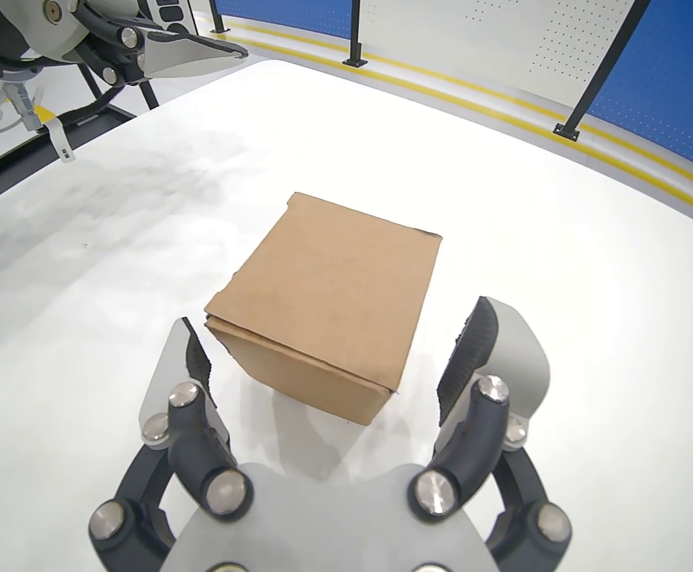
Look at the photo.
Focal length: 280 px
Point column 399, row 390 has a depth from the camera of 18.5 cm.
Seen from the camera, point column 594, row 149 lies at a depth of 141.8 cm.
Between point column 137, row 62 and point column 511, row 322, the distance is 26.4 cm.
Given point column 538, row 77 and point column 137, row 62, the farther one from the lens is point column 538, row 77.
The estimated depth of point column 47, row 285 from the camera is 21.8 cm.
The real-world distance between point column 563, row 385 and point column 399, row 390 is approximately 11.6 cm.
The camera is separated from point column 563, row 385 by 19.0 cm.
